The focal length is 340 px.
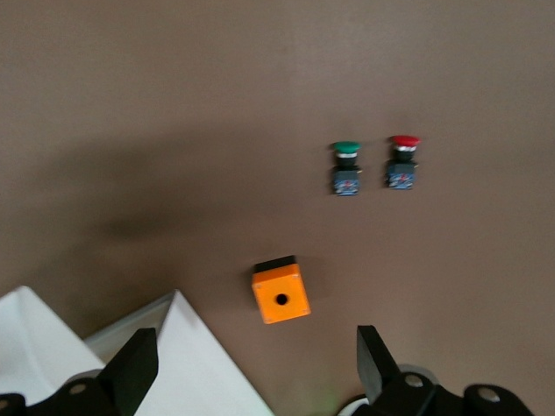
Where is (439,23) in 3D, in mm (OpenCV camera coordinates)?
(226, -258, 467)

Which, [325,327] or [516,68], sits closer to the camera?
[516,68]

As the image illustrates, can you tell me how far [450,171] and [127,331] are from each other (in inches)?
22.81

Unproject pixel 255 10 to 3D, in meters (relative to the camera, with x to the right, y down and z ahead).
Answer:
(-0.030, -0.267, 0.456)

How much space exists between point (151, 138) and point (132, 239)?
0.562ft

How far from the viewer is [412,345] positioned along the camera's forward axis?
649mm

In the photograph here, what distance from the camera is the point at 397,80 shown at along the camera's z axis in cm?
49.1

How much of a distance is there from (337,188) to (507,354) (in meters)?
0.507

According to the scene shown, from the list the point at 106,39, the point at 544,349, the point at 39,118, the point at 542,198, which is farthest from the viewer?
the point at 544,349

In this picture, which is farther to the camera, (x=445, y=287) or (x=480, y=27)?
(x=445, y=287)

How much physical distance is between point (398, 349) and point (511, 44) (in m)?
0.548

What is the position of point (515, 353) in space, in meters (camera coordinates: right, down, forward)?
(0.472, 0.290, 0.664)

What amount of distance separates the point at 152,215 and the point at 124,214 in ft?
0.147

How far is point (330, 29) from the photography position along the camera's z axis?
1.530ft

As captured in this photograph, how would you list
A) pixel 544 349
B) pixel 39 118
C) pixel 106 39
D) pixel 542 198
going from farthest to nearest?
1. pixel 544 349
2. pixel 542 198
3. pixel 39 118
4. pixel 106 39

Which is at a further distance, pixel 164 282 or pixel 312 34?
pixel 164 282

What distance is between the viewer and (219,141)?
1.682 feet

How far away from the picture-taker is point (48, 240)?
0.554 meters

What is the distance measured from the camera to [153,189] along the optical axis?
533mm

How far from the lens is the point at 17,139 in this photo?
0.502 m

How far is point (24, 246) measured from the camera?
1.825 feet

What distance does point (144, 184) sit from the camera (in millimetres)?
530

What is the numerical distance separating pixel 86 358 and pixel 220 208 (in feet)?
0.886
